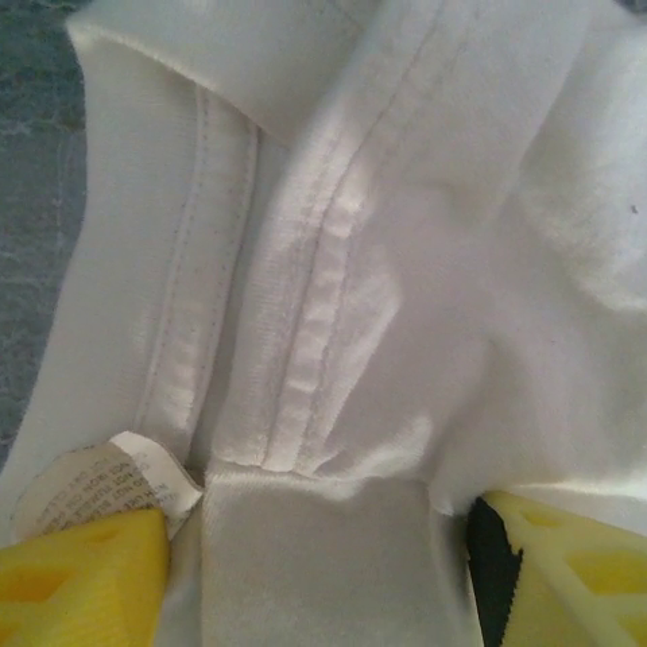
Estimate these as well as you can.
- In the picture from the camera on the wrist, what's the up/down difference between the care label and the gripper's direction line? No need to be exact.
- up: 10 millimeters
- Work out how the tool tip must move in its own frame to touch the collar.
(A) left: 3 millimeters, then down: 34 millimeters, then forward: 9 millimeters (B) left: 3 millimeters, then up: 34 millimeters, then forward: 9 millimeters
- B
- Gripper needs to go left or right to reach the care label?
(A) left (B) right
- A
